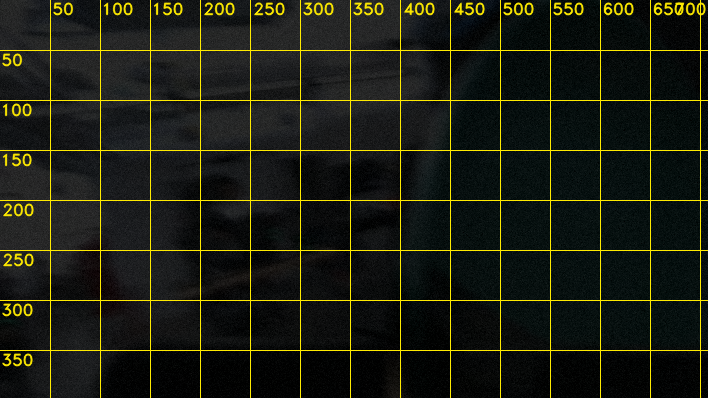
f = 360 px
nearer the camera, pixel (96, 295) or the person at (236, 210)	The person at (236, 210).
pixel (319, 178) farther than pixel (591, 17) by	4.60 m.
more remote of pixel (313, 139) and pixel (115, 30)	Pixel (313, 139).
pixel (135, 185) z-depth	4.66 m.
